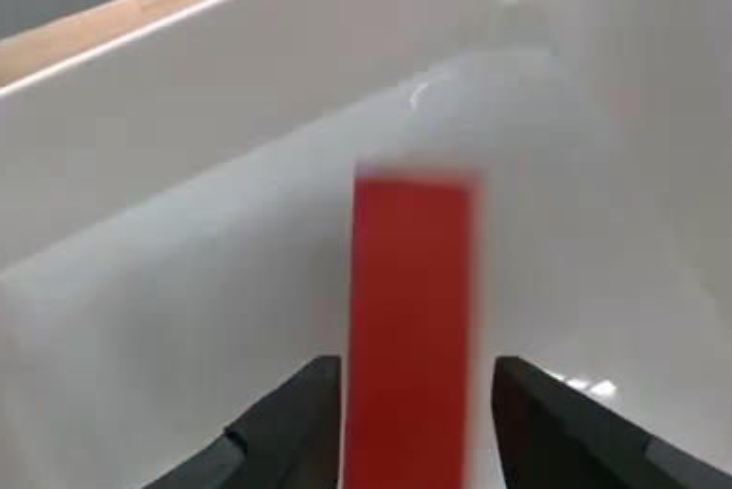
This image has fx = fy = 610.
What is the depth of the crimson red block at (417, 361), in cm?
10.4
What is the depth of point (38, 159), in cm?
10.9
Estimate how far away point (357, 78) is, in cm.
14.1
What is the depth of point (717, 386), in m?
0.15
